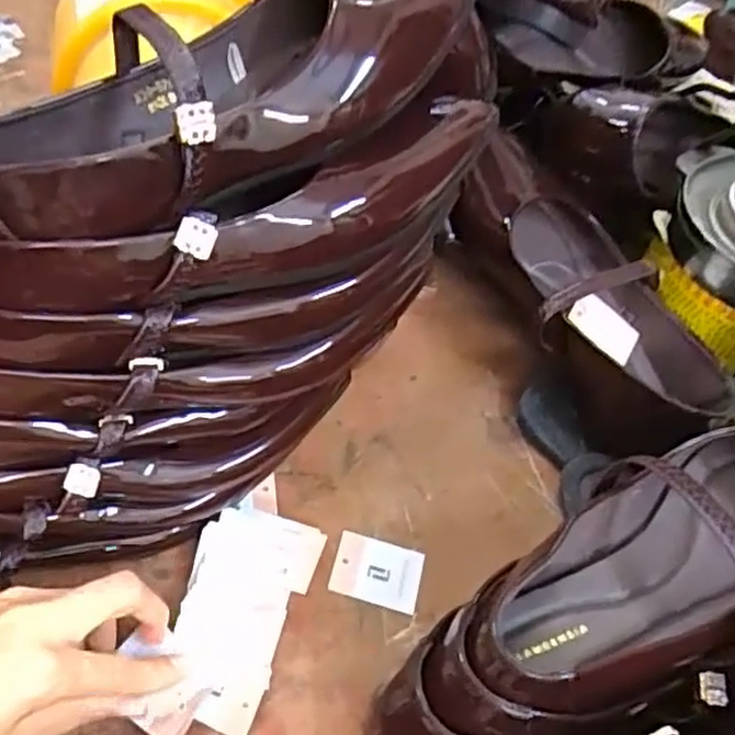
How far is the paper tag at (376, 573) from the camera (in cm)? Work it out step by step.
Opposite edges: (334, 560), (420, 585)
True size ≈ 5.2 cm
Apparent size = √((420 − 334)² + (585 − 560)²) = 90 px
Focal length ≈ 740 px
Distance = focal length × true size ÷ apparent size = 740 × 5.2 ÷ 90 = 42.8 cm
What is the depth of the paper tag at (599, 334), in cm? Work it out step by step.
Opposite edges: (575, 302), (632, 353)
True size ≈ 5.1 cm
Apparent size = √((632 − 575)² + (353 − 302)²) = 76 px
Distance = focal length × true size ÷ apparent size = 740 × 5.1 ÷ 76 = 49.7 cm
